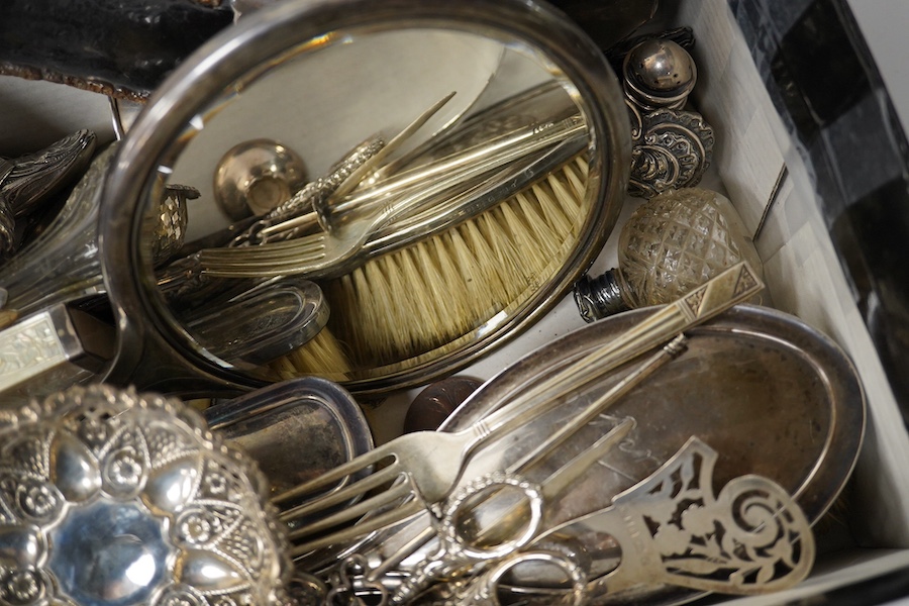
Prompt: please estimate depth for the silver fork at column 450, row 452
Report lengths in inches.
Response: About 15.3 inches.

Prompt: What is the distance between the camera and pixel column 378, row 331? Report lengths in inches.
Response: Roughly 18.0 inches from the viewpoint.

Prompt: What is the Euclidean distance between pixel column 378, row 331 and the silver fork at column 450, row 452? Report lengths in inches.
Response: My estimate is 3.3 inches.

